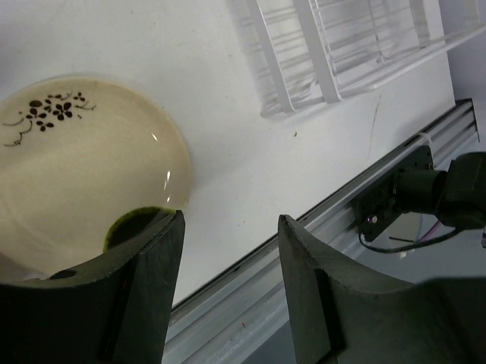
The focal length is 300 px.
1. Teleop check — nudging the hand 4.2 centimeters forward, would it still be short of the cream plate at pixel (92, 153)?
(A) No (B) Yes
(B) Yes
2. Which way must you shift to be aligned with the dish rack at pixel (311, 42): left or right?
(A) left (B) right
(B) right
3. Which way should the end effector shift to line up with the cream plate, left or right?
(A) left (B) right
(A) left
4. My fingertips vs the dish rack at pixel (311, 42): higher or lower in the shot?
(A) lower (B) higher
(A) lower
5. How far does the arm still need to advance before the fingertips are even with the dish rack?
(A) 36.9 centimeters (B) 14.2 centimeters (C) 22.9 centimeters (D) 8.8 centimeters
(B) 14.2 centimeters
